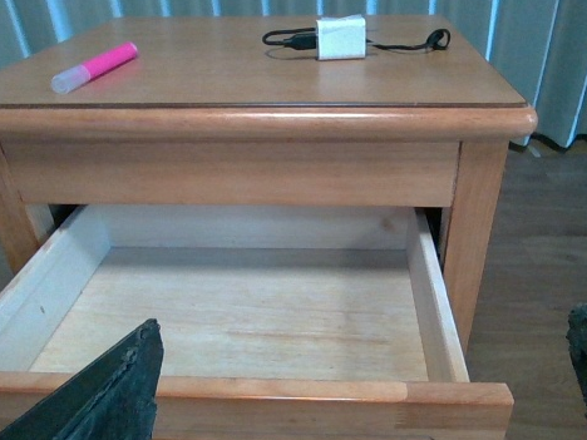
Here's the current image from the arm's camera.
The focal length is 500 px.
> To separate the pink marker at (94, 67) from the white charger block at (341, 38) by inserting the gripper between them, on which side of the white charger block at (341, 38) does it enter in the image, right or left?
left
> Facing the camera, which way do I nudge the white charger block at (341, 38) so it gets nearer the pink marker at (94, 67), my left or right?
right
